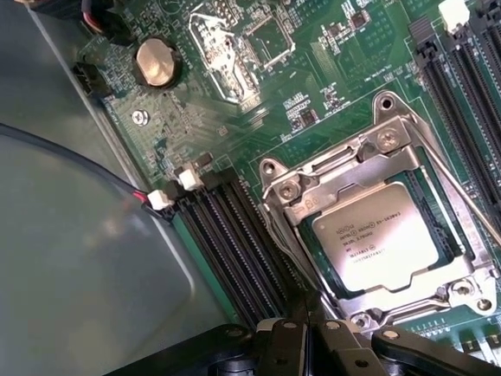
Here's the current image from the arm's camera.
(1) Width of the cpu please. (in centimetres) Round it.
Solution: 4
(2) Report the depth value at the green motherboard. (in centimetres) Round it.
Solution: 14
